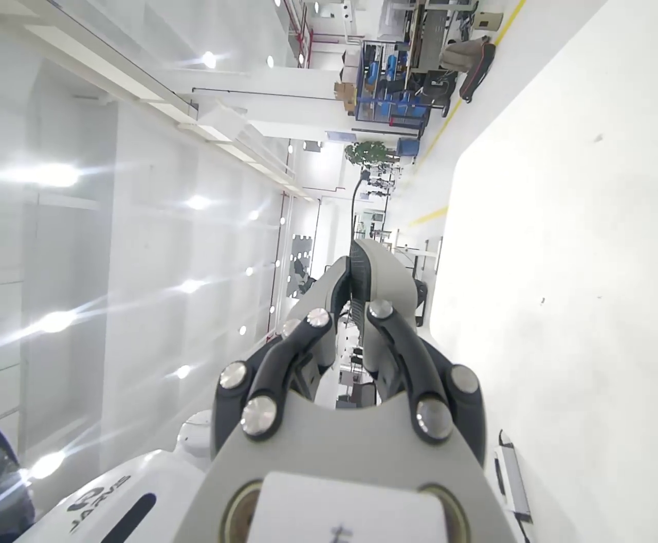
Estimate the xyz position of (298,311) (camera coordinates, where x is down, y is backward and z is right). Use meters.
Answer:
(0.023, -0.092, -0.020)

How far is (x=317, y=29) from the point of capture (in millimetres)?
6085

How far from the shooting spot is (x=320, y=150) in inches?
289.78

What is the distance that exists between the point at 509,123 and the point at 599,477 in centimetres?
54.5

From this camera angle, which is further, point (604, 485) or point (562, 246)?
point (562, 246)

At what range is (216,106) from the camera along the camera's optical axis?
469.2 centimetres

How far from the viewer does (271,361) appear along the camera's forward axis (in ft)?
0.232

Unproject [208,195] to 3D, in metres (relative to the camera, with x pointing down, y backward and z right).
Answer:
(-1.440, -5.599, -3.443)

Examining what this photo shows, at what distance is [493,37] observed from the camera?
217.8cm

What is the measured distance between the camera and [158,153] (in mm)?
4565

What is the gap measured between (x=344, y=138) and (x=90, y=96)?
4.394 m

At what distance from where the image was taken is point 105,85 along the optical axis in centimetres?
367.0

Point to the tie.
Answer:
(353, 217)

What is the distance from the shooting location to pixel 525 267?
353mm

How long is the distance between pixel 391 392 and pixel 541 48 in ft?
7.452

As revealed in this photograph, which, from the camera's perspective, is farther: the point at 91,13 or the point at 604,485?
the point at 91,13

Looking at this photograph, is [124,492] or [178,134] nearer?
[124,492]

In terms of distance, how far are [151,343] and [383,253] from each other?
618.1 cm
